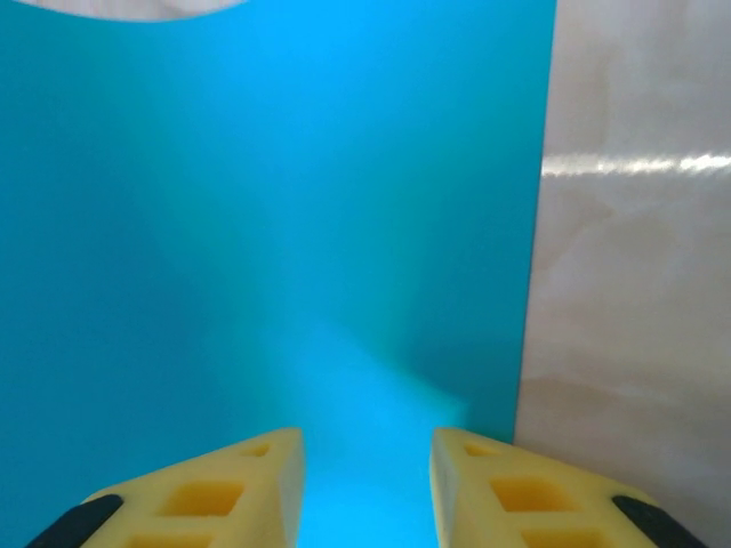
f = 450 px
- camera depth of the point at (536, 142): 0.071 m.
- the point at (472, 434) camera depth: 0.084 m.
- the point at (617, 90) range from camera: 0.063 m.
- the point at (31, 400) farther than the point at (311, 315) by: 0.032 m.
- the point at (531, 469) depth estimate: 0.071 m.
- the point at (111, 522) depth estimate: 0.058 m.
